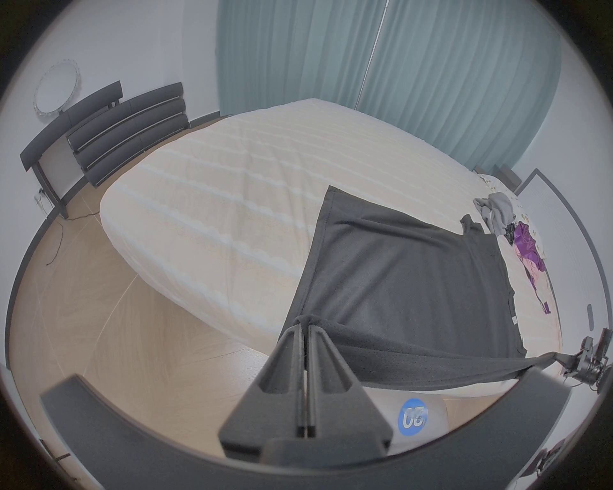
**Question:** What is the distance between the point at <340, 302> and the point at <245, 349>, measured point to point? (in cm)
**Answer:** I'd say 47.2 cm.

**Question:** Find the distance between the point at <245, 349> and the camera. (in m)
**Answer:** That's 0.483 m.

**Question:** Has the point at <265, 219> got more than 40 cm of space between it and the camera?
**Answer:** No.

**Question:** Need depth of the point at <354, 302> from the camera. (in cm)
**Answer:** About 19.9 cm.

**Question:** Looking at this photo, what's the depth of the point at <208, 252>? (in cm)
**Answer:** 20.7 cm, roughly.

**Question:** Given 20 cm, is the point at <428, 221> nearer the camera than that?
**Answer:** No.

